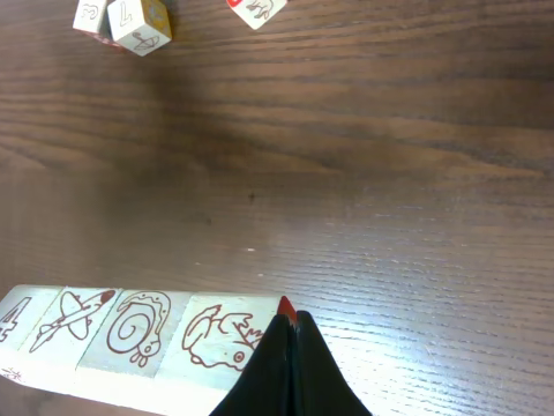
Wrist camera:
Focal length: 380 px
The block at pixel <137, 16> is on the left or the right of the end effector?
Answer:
Left.
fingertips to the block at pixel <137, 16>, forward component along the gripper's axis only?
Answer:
21.2 centimetres.
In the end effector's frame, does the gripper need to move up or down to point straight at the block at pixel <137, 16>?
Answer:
Up.
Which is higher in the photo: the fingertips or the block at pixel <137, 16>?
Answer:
The block at pixel <137, 16>.
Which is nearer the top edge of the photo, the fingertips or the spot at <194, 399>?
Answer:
The fingertips.
